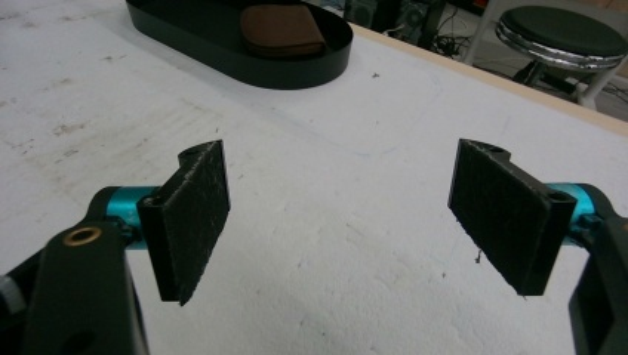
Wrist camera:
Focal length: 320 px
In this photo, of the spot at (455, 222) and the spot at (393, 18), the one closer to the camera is the spot at (455, 222).
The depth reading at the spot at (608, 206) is 8 centimetres.
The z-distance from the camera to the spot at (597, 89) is 148 centimetres.
